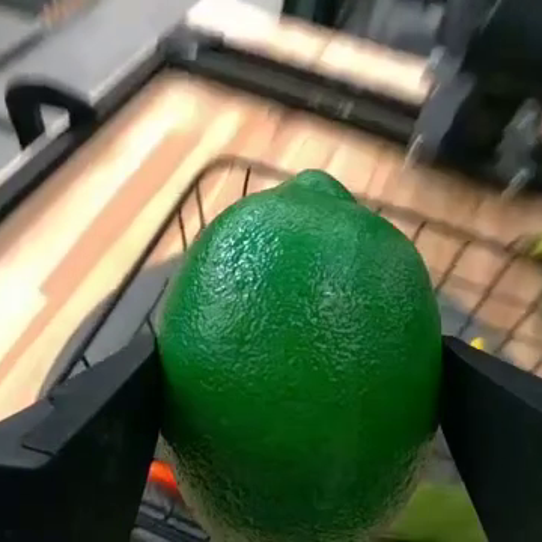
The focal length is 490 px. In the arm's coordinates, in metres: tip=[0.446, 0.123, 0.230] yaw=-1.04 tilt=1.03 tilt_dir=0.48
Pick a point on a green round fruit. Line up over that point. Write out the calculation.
Green round fruit: at (298, 347)
Where the gripper would land: (308, 359)
Offset right in the image ≈ -0.007 m
Offset up in the image ≈ -0.011 m (measured parallel to the ground, though from here the point appears above the landing spot)
Image right, in the arm's axes = (cos(yaw), sin(yaw)) = (cos(-1.04), sin(-1.04)) = (0.506, -0.862)
Image up, in the arm's axes = (-sin(yaw), cos(yaw)) = (0.862, 0.506)
Move = offset right × image right + offset up × image up = -0.007 × (0.506, -0.862) + (-0.011) × (0.862, 0.506) = (-0.013, 0.000) m
Goal = tip + move = (0.446, 0.123) + (-0.013, 0.000) = (0.433, 0.123) m
Length of the move = √((-0.013)² + 0.000²) = 0.013 m
Lined up already (within 0.02 m)? 0.013 < 0.02, so yes
